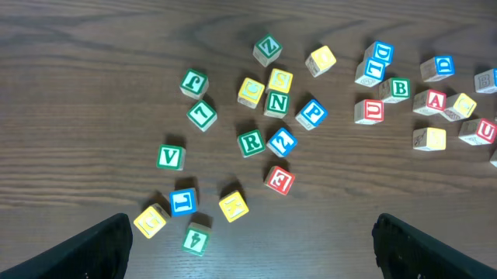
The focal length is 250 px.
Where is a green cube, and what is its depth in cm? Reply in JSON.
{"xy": [251, 144], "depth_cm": 34.3}
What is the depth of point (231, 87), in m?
0.382
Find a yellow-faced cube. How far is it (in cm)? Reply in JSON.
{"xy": [149, 222], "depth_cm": 31.8}
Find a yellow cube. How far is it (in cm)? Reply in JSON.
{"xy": [231, 204], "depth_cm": 33.1}
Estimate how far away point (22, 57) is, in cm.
35.9
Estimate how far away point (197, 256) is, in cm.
34.6
